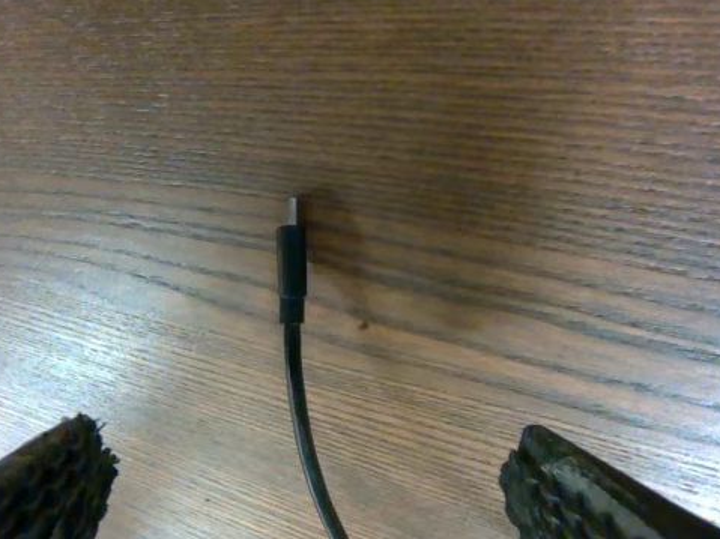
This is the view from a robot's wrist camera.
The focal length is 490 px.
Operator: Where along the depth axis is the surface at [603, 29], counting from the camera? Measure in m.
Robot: 0.10 m.
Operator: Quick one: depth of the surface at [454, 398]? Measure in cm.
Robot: 13 cm.
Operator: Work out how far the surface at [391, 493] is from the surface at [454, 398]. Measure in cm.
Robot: 4 cm.
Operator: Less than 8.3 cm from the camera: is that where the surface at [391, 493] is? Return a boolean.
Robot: False
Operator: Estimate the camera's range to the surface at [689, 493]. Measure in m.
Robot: 0.12 m.
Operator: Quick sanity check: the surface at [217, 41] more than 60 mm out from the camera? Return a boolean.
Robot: True
